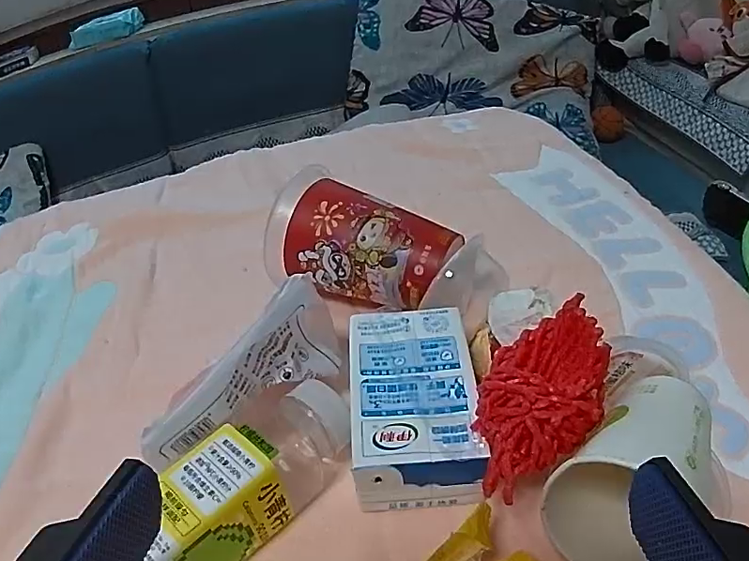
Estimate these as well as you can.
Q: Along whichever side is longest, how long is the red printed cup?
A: The actual length of the red printed cup is close to 0.113m.
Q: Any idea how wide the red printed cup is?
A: The breadth of the red printed cup is about 0.068m.
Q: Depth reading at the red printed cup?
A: Relative to the camera, the red printed cup sits at a depth of 0.354m.
